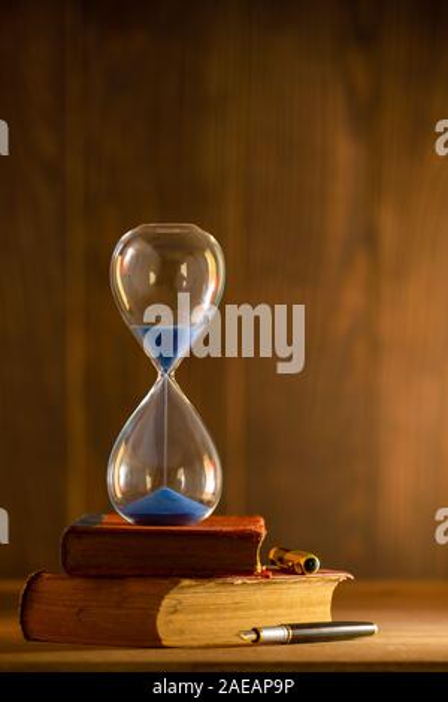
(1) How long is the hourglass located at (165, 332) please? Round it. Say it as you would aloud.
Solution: twenty-five centimetres
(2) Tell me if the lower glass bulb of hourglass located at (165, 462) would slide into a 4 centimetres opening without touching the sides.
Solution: nope
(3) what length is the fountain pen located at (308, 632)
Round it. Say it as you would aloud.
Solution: eleven centimetres
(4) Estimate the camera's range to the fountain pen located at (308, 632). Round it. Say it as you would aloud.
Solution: one hundred seventy-five centimetres
